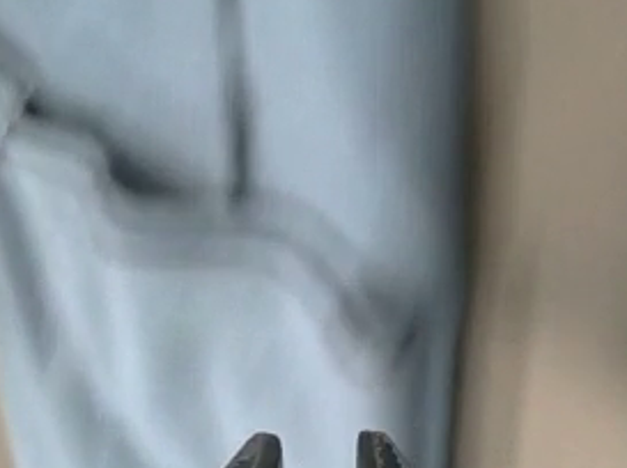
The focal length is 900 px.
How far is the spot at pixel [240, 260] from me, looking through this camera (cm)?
approx. 20.8 centimetres
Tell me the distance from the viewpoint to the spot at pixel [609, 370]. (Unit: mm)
approx. 149 millimetres
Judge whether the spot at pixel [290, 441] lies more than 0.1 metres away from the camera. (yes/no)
yes
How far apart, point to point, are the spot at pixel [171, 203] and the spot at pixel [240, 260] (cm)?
approx. 2.7 centimetres
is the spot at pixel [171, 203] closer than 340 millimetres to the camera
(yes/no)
yes
